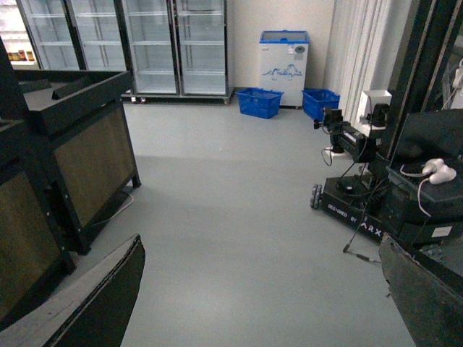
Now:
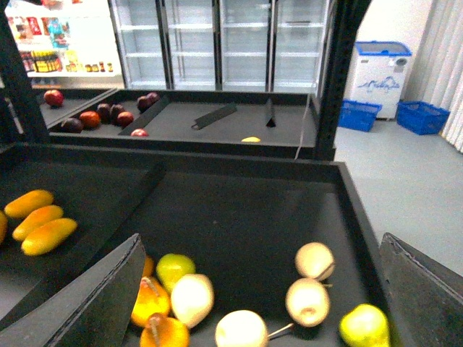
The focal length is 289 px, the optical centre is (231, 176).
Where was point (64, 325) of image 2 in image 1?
on the gripper
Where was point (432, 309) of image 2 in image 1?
on the gripper
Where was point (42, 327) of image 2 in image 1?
on the gripper
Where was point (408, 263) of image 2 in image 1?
on the gripper
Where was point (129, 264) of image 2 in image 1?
on the gripper
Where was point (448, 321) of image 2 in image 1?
on the gripper
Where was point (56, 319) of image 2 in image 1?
on the gripper
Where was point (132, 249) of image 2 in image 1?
on the gripper
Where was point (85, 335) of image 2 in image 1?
on the gripper
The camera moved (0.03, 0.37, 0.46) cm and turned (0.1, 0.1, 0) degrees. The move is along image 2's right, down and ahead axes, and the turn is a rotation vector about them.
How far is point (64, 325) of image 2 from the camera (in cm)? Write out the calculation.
In image 1: it moves with the camera, so can't triangulate
Depth by eye ≈ 6.2 cm
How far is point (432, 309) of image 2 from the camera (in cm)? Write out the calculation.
In image 1: it moves with the camera, so can't triangulate
Depth by eye ≈ 7.7 cm
